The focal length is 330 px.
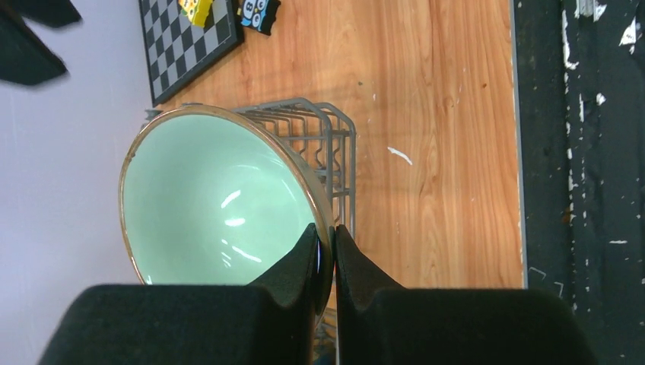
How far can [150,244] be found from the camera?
17.4 cm

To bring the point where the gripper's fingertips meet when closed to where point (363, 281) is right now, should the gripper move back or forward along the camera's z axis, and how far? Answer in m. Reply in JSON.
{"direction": "back", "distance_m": 0.070}

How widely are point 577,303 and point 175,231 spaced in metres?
0.297

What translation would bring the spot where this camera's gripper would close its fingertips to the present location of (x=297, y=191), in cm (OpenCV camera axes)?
(-1.4, -1.6, 0.9)

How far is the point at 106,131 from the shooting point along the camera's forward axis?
651mm

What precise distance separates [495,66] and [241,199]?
0.798 ft

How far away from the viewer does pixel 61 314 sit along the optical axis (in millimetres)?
591

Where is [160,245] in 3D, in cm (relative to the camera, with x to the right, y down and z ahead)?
(-9.1, 3.3, 17.7)

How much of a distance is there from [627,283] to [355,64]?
31.2 cm

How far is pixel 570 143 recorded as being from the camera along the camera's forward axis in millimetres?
250

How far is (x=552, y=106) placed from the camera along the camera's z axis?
0.261 meters

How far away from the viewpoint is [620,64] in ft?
0.749

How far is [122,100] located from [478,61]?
68.3 cm

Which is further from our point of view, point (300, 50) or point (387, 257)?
point (300, 50)

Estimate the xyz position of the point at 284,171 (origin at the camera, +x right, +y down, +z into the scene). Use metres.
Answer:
(-0.021, -0.007, 0.156)

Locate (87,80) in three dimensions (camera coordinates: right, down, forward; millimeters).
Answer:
(-467, -205, 630)

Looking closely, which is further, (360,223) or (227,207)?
(360,223)

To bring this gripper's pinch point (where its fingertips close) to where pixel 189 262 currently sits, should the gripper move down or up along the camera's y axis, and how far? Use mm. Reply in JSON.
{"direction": "down", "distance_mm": 25}

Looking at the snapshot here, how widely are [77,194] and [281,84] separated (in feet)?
1.524

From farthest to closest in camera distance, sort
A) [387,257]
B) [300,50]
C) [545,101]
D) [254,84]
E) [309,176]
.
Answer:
1. [254,84]
2. [300,50]
3. [387,257]
4. [545,101]
5. [309,176]

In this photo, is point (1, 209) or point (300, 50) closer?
point (300, 50)

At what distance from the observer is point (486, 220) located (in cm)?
29.4

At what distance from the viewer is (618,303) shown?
0.237 m

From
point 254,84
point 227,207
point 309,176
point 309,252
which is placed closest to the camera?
point 309,252

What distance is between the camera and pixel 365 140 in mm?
373

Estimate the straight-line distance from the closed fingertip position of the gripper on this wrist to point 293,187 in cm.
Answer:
2.5

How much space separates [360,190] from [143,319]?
35.5 centimetres
